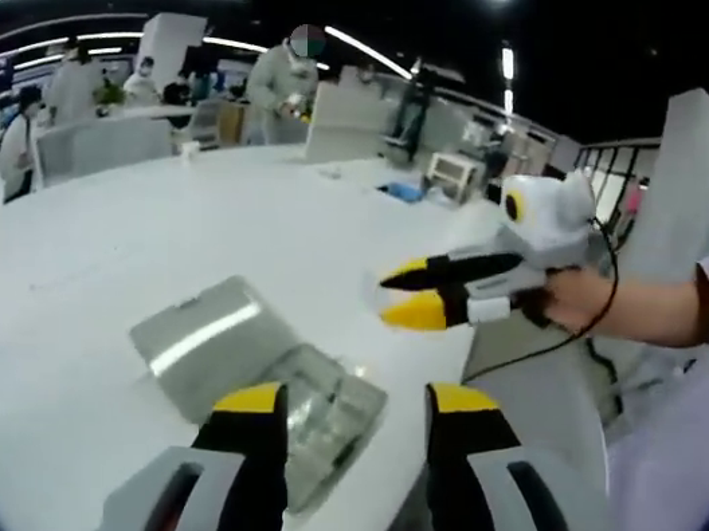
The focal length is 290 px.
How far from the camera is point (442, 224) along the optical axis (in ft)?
3.123

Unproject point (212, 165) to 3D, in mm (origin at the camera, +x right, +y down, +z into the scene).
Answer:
(-528, -374, 928)

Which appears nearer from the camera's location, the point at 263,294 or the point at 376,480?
the point at 376,480

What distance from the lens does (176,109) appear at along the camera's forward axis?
7.411 feet

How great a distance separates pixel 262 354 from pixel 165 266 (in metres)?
0.280

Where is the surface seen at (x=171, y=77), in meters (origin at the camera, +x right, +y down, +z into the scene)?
(-3.235, -3.341, 3.436)

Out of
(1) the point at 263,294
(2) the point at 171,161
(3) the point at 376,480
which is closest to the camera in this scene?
(3) the point at 376,480

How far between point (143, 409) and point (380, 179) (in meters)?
1.237

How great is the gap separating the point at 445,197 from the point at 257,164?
31.58 inches

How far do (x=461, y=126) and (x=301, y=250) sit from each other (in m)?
5.576

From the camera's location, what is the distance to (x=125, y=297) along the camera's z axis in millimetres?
333

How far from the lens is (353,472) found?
23.8 centimetres

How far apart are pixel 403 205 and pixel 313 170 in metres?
0.405

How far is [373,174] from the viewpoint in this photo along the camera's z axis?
4.295ft

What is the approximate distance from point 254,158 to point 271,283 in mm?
856

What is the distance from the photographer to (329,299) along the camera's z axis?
470 mm

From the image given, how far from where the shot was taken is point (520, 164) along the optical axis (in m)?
4.684

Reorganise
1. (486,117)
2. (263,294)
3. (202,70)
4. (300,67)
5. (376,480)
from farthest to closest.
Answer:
1. (486,117)
2. (202,70)
3. (300,67)
4. (263,294)
5. (376,480)

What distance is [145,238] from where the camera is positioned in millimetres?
463

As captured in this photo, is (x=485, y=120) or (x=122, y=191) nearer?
(x=122, y=191)

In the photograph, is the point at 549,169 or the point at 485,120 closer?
the point at 549,169

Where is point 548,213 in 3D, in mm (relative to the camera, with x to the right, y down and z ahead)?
(147, -39, 178)

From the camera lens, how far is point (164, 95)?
2.638m
